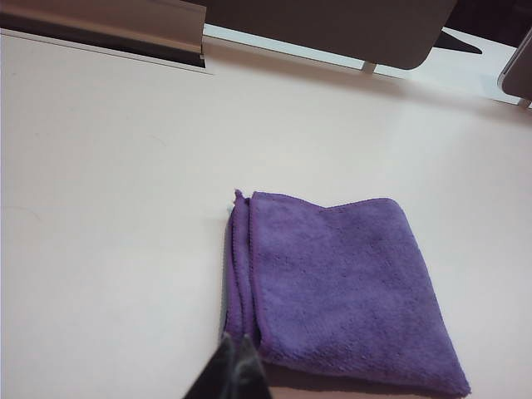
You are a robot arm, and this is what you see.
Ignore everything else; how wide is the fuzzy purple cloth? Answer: 142mm
